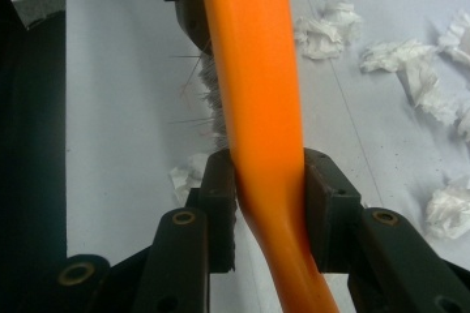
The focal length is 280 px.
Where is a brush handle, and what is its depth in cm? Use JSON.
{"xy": [250, 22], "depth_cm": 7.8}
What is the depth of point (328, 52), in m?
0.22
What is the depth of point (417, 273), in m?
0.05
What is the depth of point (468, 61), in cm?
21.1
